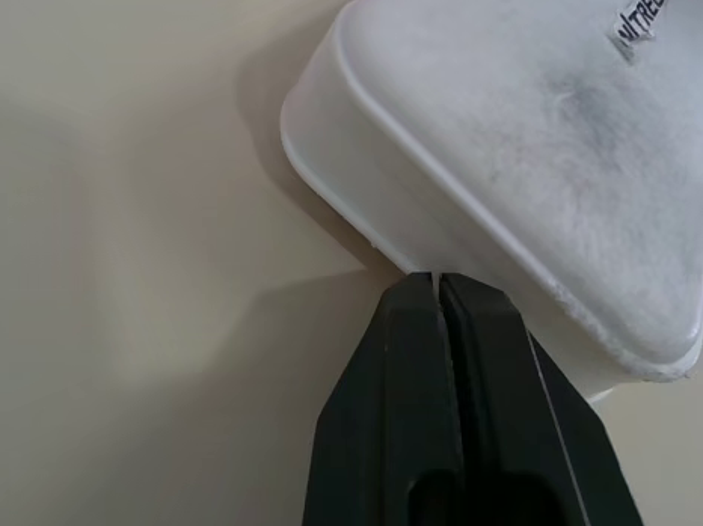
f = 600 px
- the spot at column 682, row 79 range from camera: 13.2 centimeters.
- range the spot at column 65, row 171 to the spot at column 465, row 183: 6.0 centimeters.
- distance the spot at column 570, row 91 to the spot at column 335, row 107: 4.6 centimeters.
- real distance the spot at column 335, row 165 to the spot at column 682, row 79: 9.1 centimeters.
